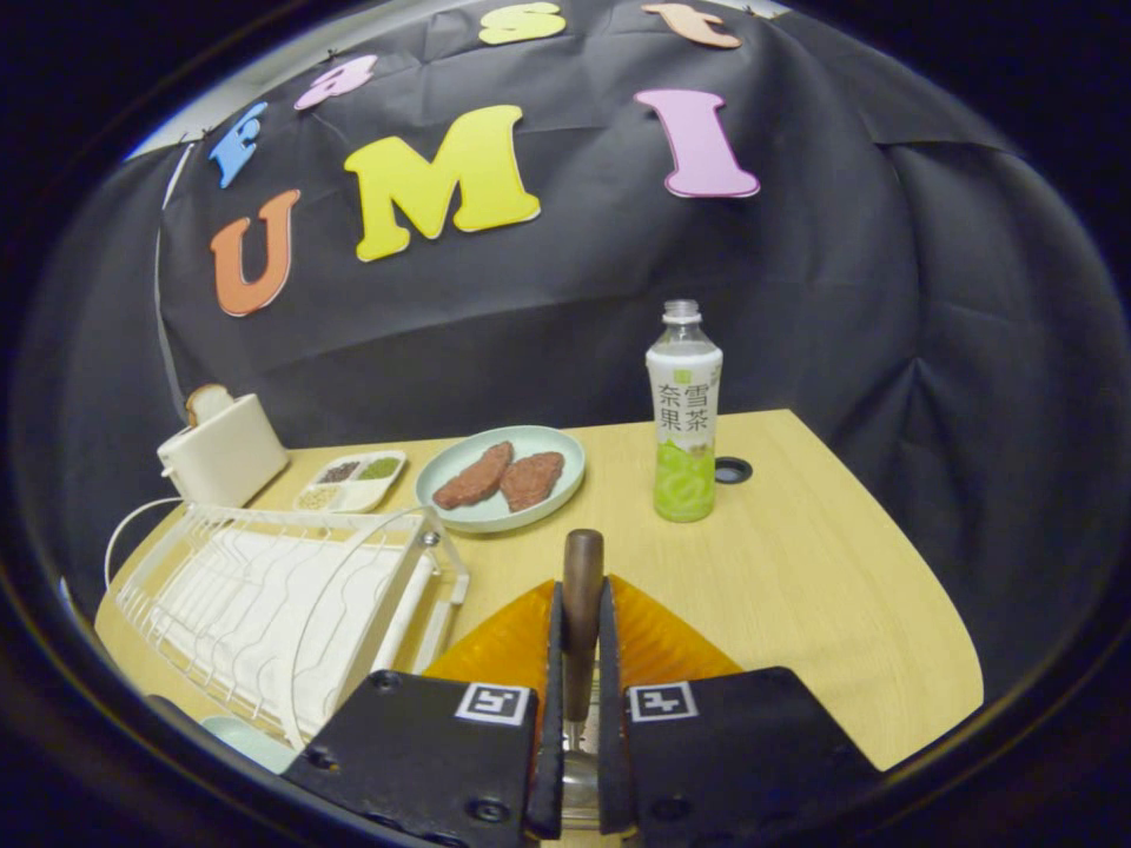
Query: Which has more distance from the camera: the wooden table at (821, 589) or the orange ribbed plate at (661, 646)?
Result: the wooden table
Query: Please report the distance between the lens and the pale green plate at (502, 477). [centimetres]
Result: 40.9cm
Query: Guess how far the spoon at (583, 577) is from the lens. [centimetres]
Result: 12.5cm
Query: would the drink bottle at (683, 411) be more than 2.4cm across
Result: yes
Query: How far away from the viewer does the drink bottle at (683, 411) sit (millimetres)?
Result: 268mm
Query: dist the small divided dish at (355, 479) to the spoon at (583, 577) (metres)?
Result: 0.461m
